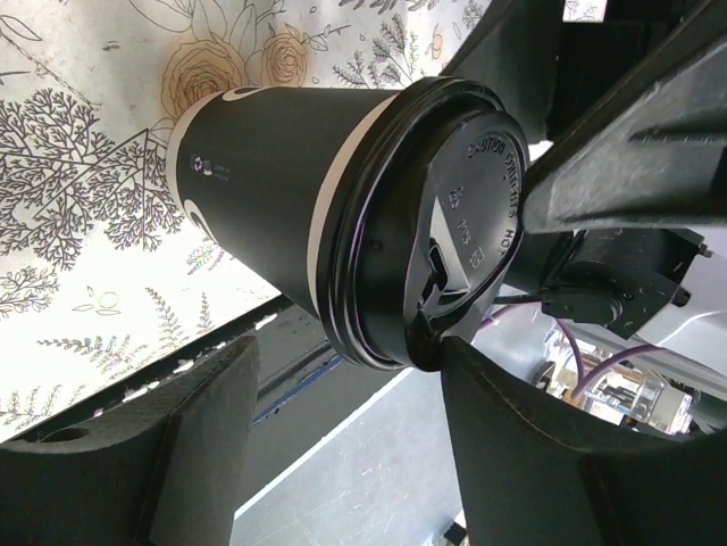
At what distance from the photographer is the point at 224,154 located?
15.7cm

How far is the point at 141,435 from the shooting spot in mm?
71

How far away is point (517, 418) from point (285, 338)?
0.209 m

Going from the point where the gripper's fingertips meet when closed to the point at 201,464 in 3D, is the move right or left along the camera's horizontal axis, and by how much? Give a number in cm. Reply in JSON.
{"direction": "left", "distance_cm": 2.7}

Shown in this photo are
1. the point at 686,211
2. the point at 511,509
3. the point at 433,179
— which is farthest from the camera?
the point at 686,211

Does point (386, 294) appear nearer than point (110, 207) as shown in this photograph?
Yes

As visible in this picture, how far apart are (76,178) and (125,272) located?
0.041 metres

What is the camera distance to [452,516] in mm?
674

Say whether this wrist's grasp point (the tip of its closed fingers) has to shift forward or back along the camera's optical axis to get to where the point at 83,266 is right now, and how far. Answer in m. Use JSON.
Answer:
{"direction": "forward", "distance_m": 0.029}

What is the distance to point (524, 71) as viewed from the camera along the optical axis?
20.4cm

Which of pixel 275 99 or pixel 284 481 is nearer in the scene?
pixel 275 99

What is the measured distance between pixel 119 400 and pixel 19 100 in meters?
0.125

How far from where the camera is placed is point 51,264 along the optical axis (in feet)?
0.556

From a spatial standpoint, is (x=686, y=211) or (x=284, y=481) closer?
(x=686, y=211)

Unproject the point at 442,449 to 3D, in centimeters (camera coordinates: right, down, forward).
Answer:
(8.8, 19.8, 54.5)

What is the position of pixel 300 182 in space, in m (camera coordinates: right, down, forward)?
(-0.017, -0.024, 0.130)

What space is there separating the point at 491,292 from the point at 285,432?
19.3 centimetres

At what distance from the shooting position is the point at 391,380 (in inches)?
15.40

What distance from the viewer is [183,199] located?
18.5cm

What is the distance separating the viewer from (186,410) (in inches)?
3.39

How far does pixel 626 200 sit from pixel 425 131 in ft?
0.205

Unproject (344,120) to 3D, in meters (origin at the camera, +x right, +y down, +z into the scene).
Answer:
(-0.005, -0.041, 0.131)

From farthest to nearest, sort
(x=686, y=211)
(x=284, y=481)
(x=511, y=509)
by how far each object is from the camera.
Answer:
(x=284, y=481)
(x=686, y=211)
(x=511, y=509)

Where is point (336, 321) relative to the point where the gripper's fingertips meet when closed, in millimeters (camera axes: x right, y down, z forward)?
(-3, -8, -24)

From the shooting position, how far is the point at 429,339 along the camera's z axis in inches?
5.38

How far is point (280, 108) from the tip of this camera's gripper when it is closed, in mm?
75

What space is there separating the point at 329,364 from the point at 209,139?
0.187 metres
